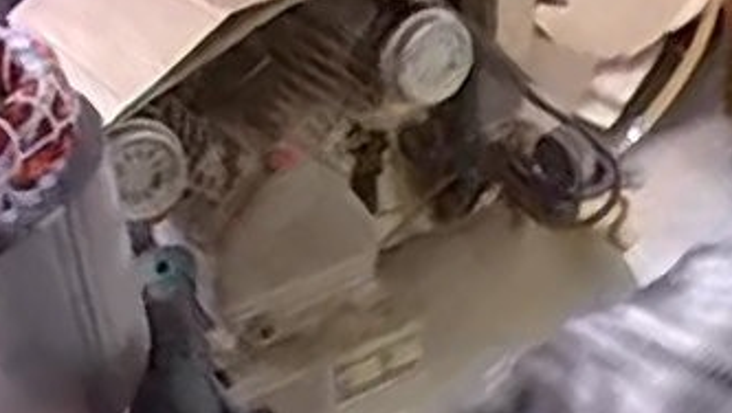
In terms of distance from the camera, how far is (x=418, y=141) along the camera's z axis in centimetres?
142.0

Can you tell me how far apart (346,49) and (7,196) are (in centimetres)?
72.5

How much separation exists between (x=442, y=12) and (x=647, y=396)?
83.6 cm

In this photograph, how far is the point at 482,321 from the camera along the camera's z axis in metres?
1.261

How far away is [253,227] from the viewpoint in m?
1.074

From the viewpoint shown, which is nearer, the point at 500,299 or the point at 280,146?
the point at 280,146

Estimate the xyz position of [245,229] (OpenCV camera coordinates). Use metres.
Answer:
(-0.103, 0.020, 1.069)

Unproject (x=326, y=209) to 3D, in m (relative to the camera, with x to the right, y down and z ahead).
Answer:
(-0.036, 0.003, 1.142)

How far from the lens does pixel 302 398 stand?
3.741ft

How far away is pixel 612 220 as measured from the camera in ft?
4.409

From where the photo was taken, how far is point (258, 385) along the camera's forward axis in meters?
1.109

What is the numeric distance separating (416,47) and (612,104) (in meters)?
1.108

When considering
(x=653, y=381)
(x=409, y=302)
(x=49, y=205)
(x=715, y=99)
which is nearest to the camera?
(x=653, y=381)

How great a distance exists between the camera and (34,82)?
43.9cm

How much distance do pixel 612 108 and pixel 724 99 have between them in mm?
179

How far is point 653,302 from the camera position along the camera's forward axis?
9.48 inches

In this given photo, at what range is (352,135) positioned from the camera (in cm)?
115.0

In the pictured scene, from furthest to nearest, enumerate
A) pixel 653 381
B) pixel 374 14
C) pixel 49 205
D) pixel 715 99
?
pixel 715 99 > pixel 374 14 > pixel 49 205 > pixel 653 381

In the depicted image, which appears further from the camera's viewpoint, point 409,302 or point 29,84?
point 409,302

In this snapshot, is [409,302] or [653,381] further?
[409,302]

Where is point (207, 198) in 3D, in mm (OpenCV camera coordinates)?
(-129, -6, 1020)

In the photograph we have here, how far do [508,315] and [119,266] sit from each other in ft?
2.709

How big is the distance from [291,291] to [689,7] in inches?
55.44
